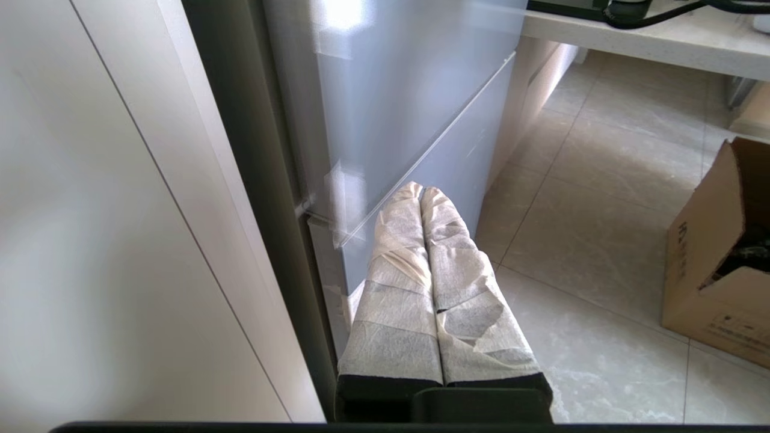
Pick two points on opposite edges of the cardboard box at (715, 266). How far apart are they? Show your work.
Actual size ≈ 60.7 cm
Edge pixels: (715, 159), (715, 347)
Apparent size = 347 - 159 = 188 px
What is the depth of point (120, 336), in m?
0.331
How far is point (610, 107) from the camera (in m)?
2.265
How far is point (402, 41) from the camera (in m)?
0.402
